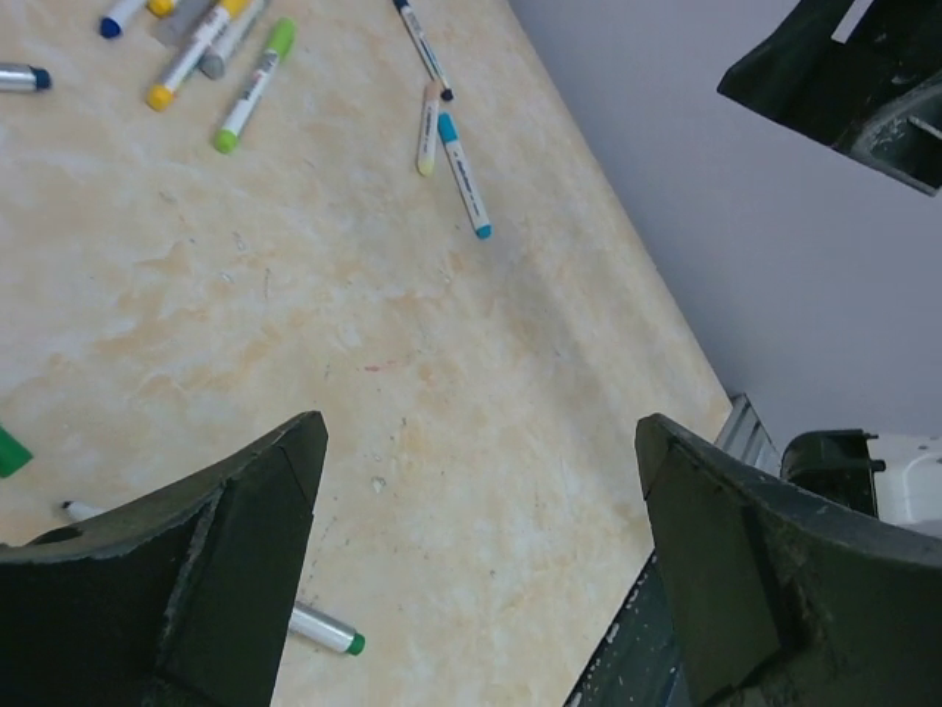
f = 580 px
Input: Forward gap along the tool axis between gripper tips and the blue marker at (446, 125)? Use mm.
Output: 388 millimeters.
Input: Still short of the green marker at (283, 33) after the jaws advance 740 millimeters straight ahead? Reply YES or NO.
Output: NO.
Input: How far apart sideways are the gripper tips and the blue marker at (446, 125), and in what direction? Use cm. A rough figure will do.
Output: Left 3 centimeters.
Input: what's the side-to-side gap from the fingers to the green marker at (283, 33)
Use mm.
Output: Left 135 millimeters.
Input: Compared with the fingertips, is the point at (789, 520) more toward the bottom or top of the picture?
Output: Bottom.
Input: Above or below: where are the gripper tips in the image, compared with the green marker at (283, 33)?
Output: Below.
